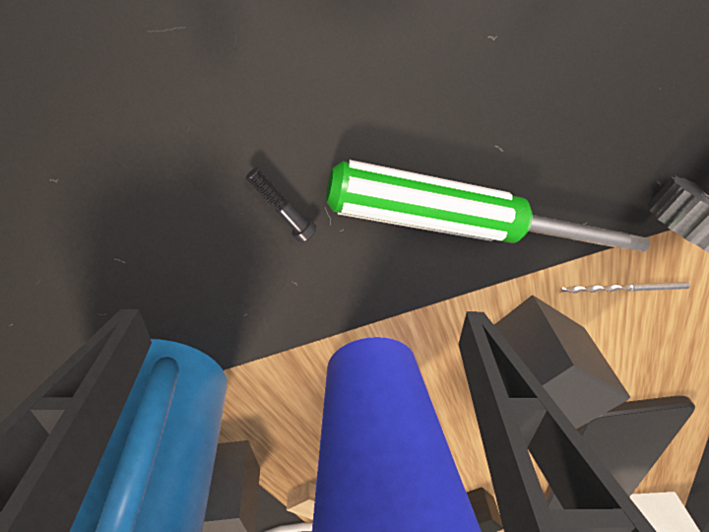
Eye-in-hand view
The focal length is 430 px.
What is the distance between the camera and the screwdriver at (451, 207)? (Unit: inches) Approximately 5.9 in.
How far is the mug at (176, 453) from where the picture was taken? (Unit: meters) Approximately 0.173 m.
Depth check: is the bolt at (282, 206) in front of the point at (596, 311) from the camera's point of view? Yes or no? Yes.
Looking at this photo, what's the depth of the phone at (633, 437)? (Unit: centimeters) Approximately 28.9 cm.
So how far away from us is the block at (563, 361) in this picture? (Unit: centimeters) Approximately 17.7 cm.
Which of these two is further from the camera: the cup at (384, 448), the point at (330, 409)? The point at (330, 409).
